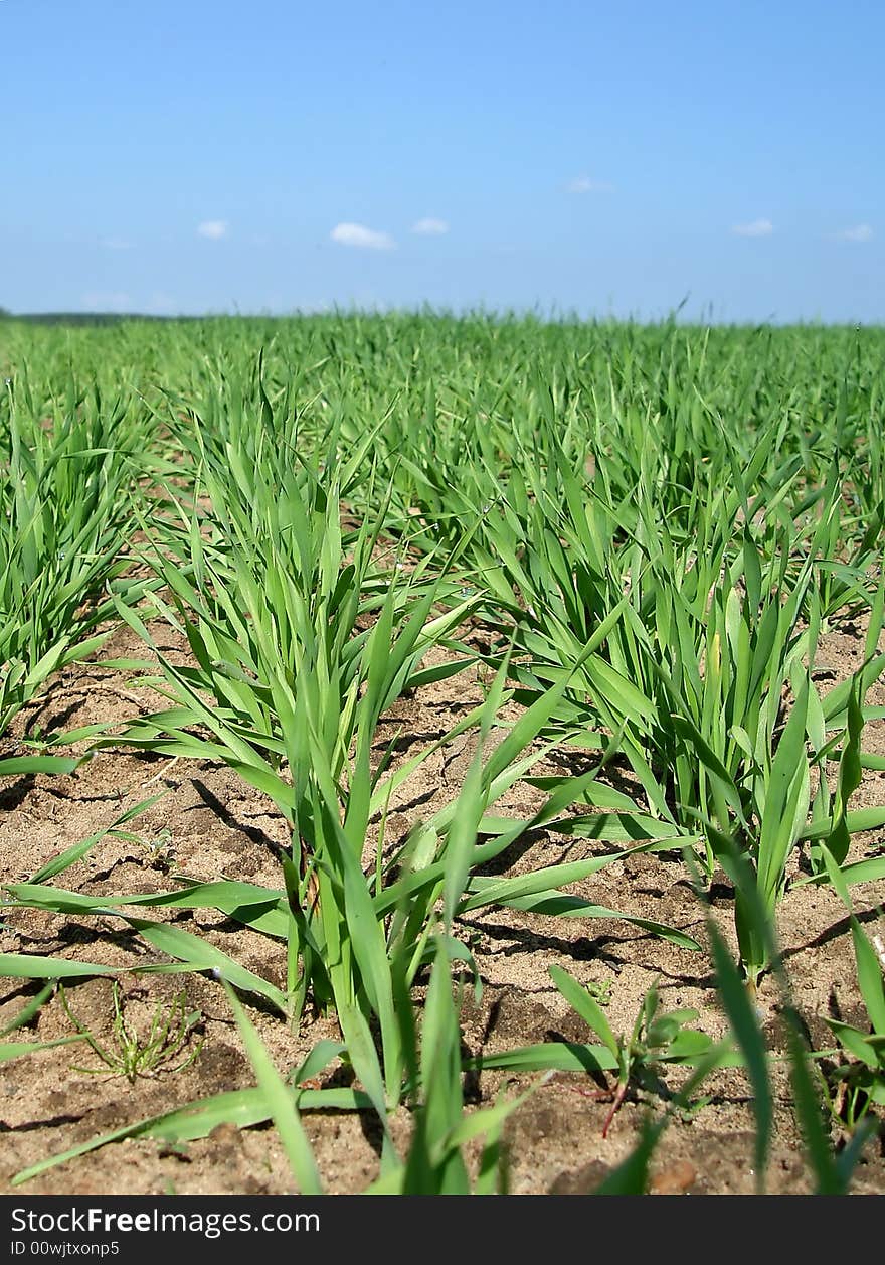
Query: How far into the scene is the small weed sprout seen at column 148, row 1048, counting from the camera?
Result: Around 0.718 m.
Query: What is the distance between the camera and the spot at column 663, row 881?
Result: Roughly 0.864 m from the viewpoint.
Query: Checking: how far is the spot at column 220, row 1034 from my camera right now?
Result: About 0.752 m from the camera.
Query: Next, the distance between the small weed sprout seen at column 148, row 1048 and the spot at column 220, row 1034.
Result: approx 0.042 m
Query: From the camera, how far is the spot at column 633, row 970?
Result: Maybe 0.792 m.
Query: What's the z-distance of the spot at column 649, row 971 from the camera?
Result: 0.792 m.
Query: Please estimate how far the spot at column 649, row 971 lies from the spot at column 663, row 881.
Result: Close to 0.079 m.
